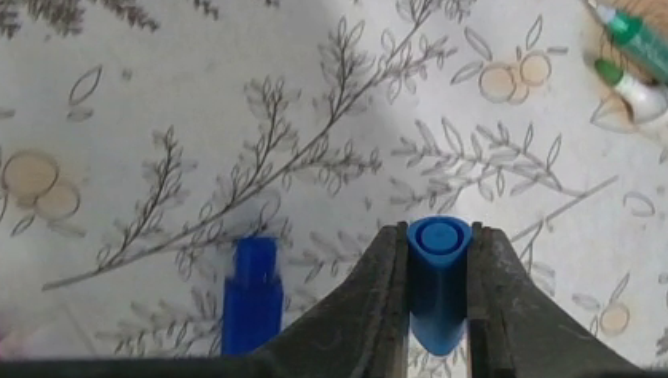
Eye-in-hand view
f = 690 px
**Determine whether point x=348, y=173 is located at a distance greater than 4.6 in from the camera.**
yes

**If you stretched a string from point x=21, y=236 straight to point x=98, y=160, how long would it be?**
0.9 in

**depth from camera for point x=482, y=80**
6.4 in

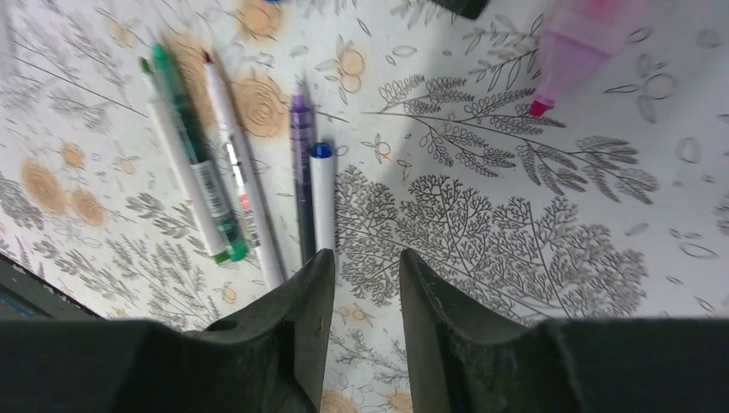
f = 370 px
**Determine whether point x=560, y=245 is located at a distance greater than 7.4 in from the camera.**
no

**If you stretched a string from point x=119, y=171 straight to point x=126, y=255, how long would it be?**
2.7 in

**depth from camera for point x=379, y=385**
8.9 in

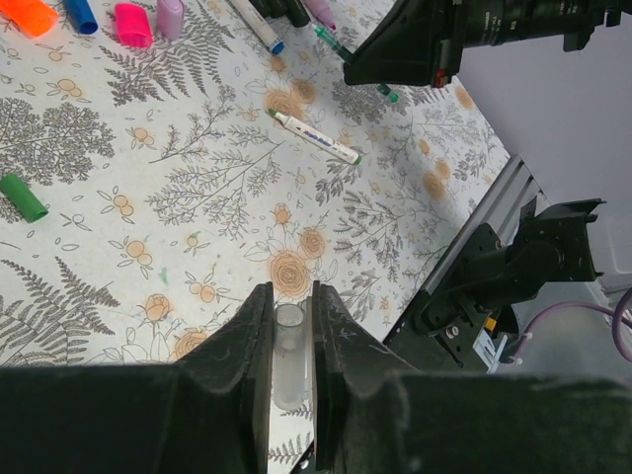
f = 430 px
**Determine whether point x=445, y=165 is located at a distance greater than 11 in from the camera.**
yes

**If you stretched a string from point x=190, y=289 straight to point x=240, y=108, how long would it be?**
7.2 in

**depth from camera for point x=240, y=108**
15.5 in

